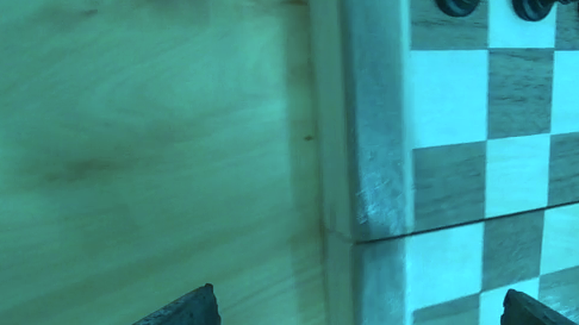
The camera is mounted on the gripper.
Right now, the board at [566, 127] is 10.9cm from the gripper tips.
